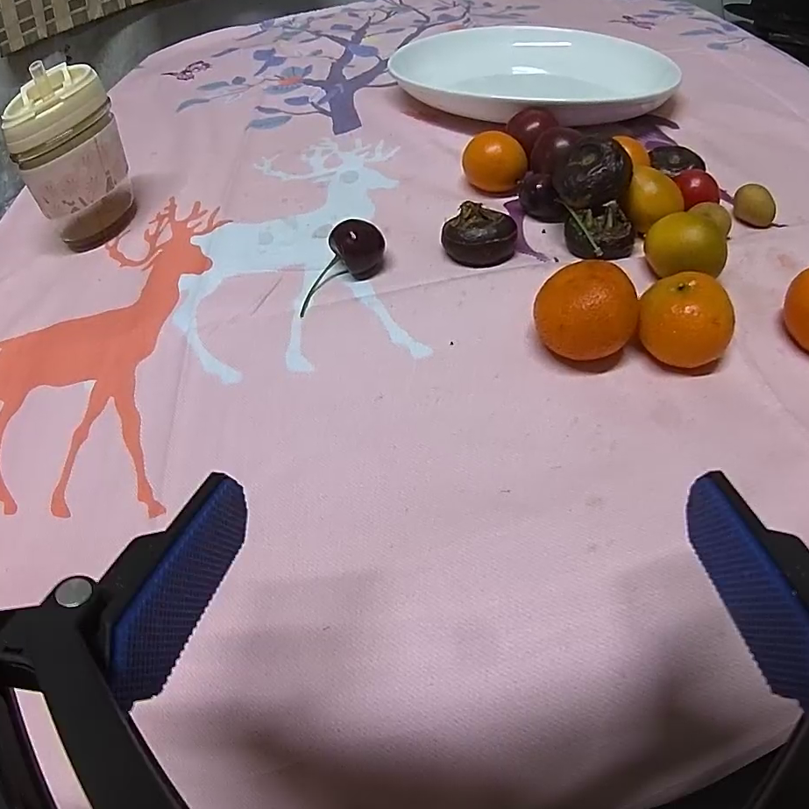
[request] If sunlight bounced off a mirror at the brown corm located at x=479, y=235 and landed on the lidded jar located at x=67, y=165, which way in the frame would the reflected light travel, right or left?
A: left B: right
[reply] A
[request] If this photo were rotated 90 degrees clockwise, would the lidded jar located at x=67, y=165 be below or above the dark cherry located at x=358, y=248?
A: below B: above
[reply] B
